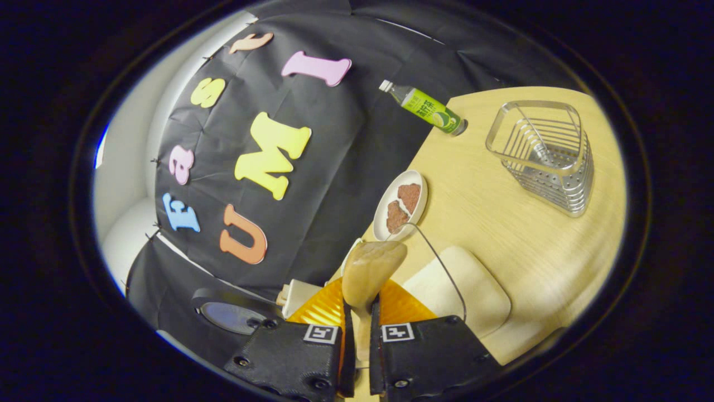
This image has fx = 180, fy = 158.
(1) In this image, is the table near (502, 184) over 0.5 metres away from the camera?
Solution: No
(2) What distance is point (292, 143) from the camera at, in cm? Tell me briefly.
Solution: The z-distance from the camera to point (292, 143) is 65.9 centimetres.
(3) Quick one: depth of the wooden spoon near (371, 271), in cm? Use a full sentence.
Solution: The camera sees the wooden spoon near (371, 271) at a depth of 9.3 centimetres.
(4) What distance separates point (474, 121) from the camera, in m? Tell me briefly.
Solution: The depth of point (474, 121) is 0.322 metres.
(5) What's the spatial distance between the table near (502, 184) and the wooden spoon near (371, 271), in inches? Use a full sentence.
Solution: Measured point to point, the table near (502, 184) and the wooden spoon near (371, 271) are 10.3 inches apart.
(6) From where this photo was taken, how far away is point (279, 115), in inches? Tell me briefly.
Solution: The camera sees point (279, 115) at a depth of 24.4 inches.
